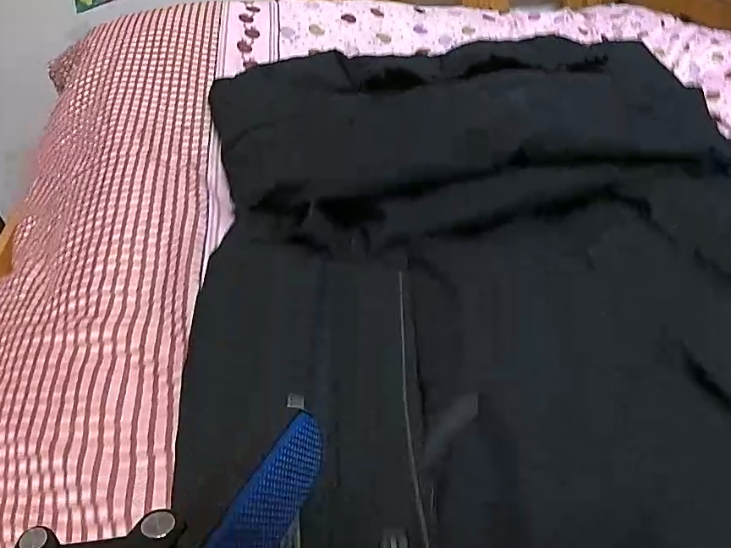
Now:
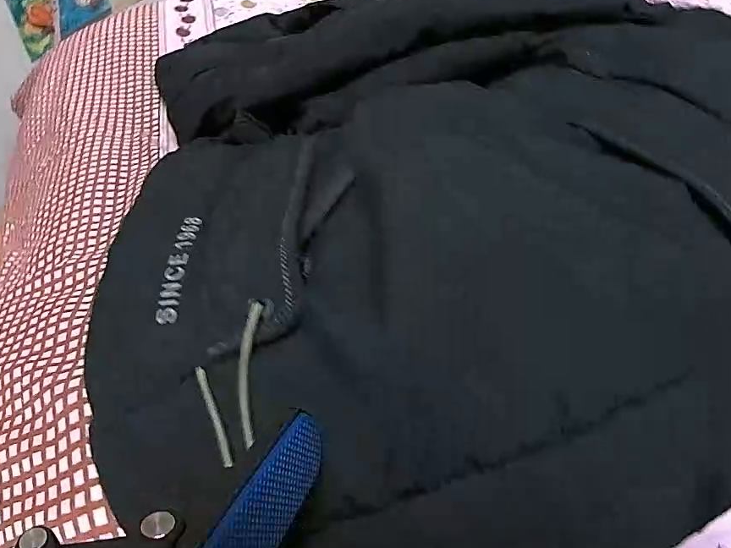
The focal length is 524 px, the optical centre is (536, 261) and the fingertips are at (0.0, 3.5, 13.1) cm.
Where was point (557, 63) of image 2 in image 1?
[638, 211]
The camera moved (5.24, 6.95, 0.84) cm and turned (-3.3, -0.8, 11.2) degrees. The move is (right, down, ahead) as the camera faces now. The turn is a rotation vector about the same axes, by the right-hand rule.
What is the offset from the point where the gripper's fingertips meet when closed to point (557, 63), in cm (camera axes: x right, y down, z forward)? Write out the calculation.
Same point in image 1: (638, 211)
Lens distortion: too large to triangulate
Depth by eye ≈ 31.8 cm
Right of the camera ≈ 1.3 cm
Down from the camera ≈ -12.7 cm
Offset = (right, down, depth) − fingertips = (1.3, -12.7, 31.8) − (0.0, 3.5, 13.1) = (1.3, -16.2, 18.7) cm
Would closing now pinch that exact spot? no
